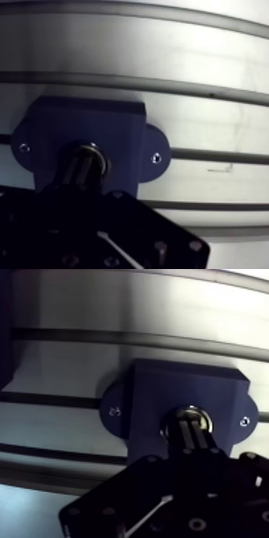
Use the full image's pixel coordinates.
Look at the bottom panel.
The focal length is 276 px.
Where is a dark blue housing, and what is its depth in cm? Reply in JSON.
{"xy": [188, 387], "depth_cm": 16.9}
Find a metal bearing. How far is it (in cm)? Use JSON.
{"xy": [193, 410], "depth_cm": 17.3}
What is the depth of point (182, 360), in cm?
18.6
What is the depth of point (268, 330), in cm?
17.5
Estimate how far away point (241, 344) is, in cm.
18.0
